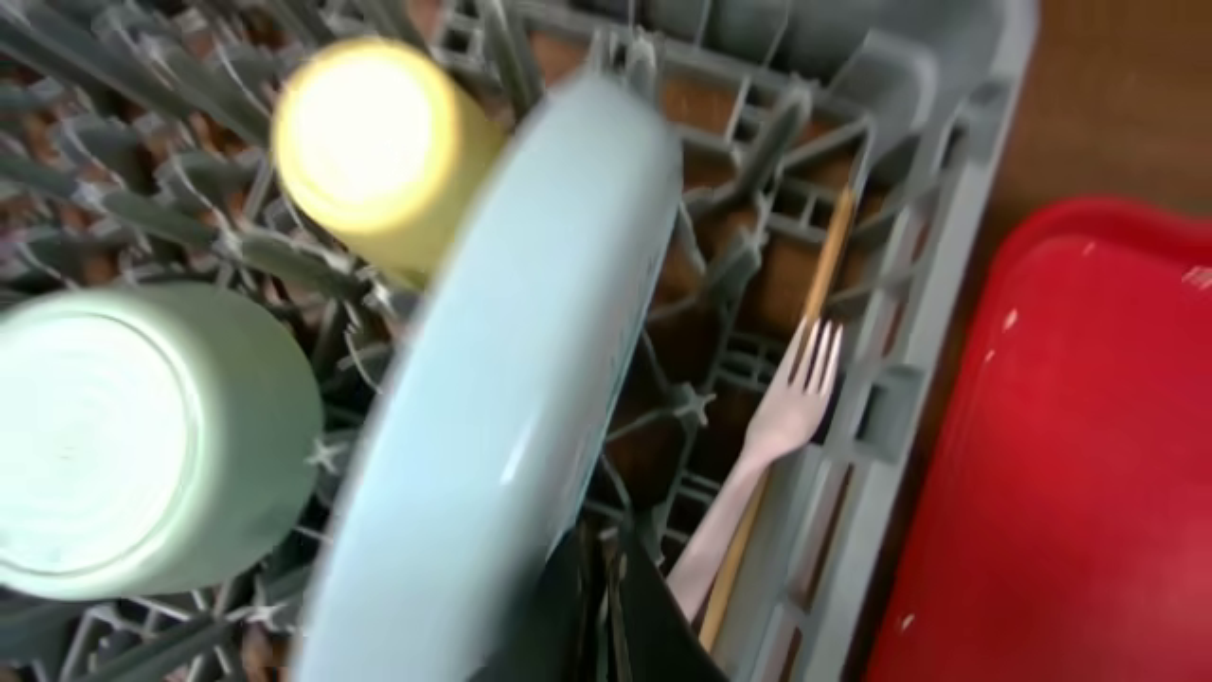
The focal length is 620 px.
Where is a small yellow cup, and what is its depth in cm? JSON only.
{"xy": [389, 143], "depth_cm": 17.2}
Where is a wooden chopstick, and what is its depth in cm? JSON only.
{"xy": [839, 224], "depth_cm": 26.6}
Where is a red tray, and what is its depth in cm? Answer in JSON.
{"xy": [1053, 590], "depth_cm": 26.8}
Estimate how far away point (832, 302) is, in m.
0.255
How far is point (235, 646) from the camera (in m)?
0.270
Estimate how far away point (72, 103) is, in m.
0.290
